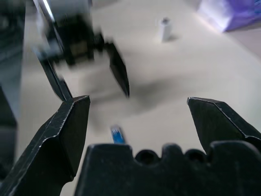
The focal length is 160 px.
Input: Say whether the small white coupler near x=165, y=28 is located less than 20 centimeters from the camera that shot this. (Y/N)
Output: N
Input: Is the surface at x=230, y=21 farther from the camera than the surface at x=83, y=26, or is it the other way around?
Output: Farther: the surface at x=230, y=21
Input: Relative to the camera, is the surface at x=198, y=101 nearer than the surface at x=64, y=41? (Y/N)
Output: Y
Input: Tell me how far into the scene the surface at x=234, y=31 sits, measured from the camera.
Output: Estimated at 32.9 centimeters.
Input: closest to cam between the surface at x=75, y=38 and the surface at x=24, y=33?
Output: Closer: the surface at x=75, y=38
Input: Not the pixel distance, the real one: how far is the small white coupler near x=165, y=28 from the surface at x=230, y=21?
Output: Around 12.5 centimeters.
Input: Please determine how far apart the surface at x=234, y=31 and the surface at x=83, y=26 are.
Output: My estimate is 31.4 centimeters.
